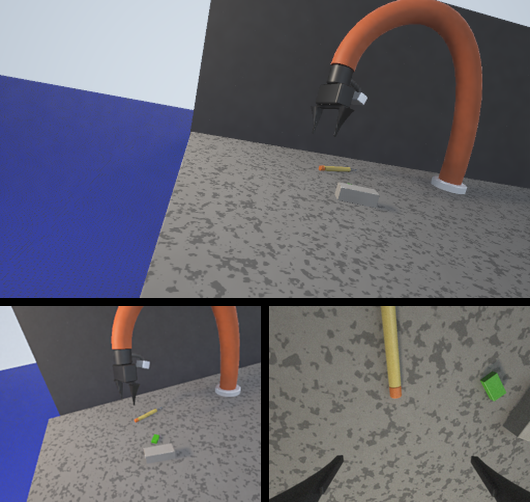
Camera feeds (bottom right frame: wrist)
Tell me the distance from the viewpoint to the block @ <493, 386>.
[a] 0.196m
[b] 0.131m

[a]

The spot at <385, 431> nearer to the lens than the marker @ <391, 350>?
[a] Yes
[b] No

[b]

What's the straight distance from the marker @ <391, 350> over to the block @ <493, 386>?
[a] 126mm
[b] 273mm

[a]

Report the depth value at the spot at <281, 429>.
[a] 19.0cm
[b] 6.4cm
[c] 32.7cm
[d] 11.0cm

[a]

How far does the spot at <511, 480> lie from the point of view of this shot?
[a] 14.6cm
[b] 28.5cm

[b]

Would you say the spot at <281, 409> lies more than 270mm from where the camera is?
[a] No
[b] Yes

[a]

